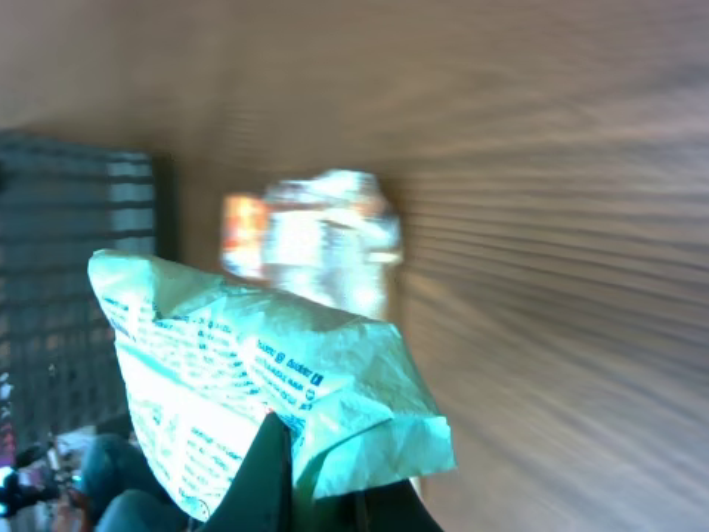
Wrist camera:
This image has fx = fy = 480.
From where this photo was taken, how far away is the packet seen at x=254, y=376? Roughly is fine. 9cm
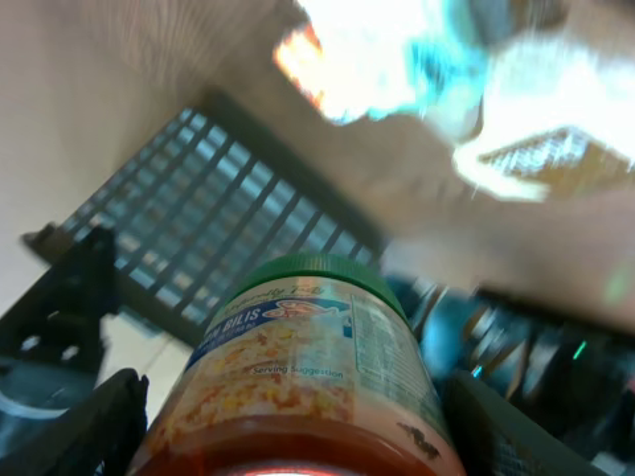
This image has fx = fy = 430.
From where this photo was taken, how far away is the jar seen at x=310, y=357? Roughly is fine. 8cm
